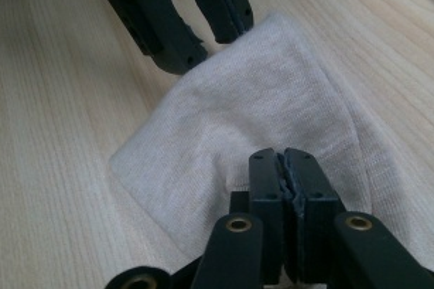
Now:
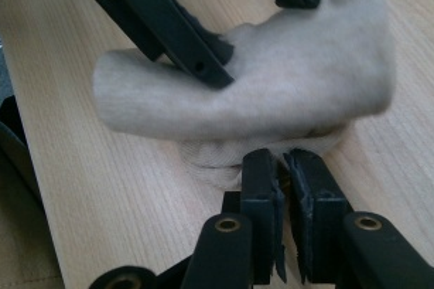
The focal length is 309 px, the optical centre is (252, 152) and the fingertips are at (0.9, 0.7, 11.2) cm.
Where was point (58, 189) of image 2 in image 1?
out of view
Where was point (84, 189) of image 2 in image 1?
[22, 230]
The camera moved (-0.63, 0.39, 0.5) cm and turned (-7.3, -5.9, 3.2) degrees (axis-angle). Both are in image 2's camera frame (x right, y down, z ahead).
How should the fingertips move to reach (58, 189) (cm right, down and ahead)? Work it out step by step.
Match in image 1: out of view, so can't triangulate
Estimated depth: about 13.2 cm
Right of the camera = (x - centre x) * depth / focal length = (58 - 252) * 13.2 / 309 = -8.3 cm
Down from the camera = (y - centre y) * depth / focal length = (189 - 152) * 13.2 / 309 = 1.6 cm
From the fingertips = (right, down, depth) - fingertips = (-8.3, 1.6, 13.2) - (0.9, 0.7, 11.2) = (-9.2, 0.9, 2.0) cm
Between the fingers? no
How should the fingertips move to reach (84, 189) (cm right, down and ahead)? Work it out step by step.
Match in image 1: (22, 230)
Lens distortion: small
Corrected for the turn = (22, 230) rotated by (7.3, 5.9, -3.2) degrees = (76, 196)
Shift in x = 76 - 84 = -8 px, too small to triangulate
Estimated depth: about 13.0 cm
Right of the camera = (x - centre x) * depth / focal length = (84 - 252) * 13.0 / 309 = -7.1 cm
Down from the camera = (y - centre y) * depth / focal length = (189 - 152) * 13.0 / 309 = 1.6 cm
From the fingertips = (right, down, depth) - fingertips = (-7.1, 1.6, 13.0) - (0.9, 0.7, 11.2) = (-8.0, 0.9, 1.8) cm
Between the fingers? no
